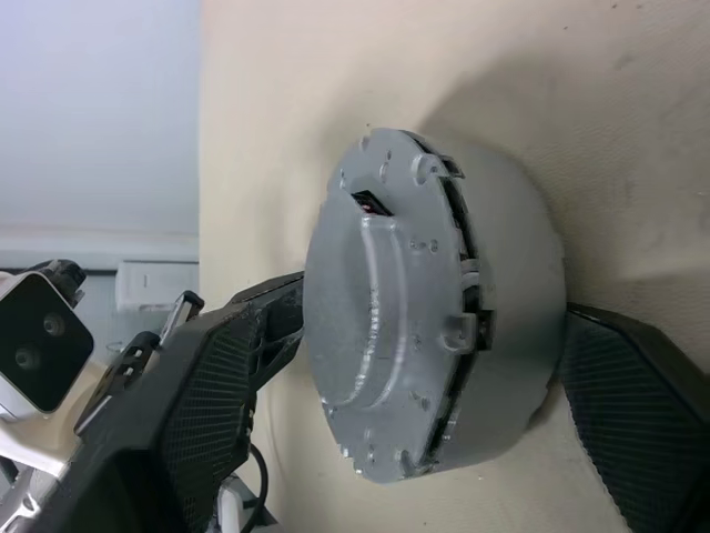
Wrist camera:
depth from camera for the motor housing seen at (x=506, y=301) About 0.078 m.
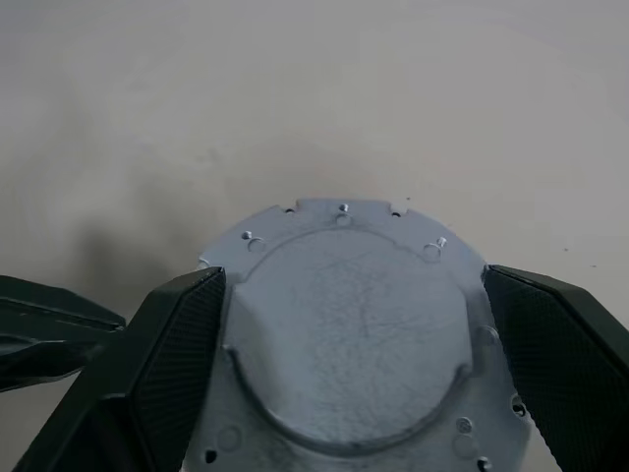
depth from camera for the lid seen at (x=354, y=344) About 0.085 m.
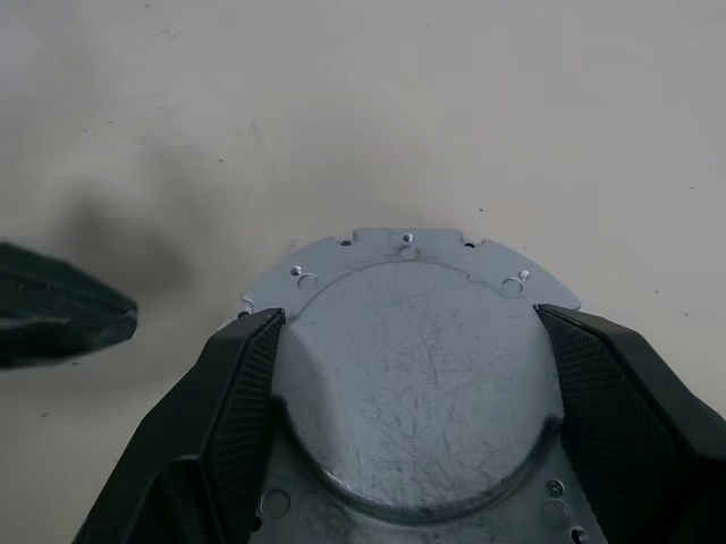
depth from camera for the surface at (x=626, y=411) About 0.067 m.
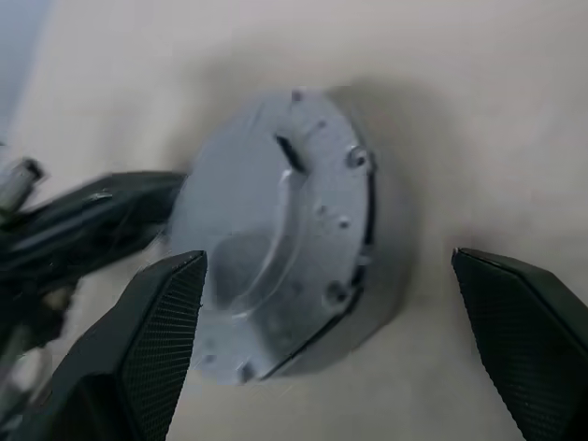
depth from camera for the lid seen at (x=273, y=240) About 0.097 m.
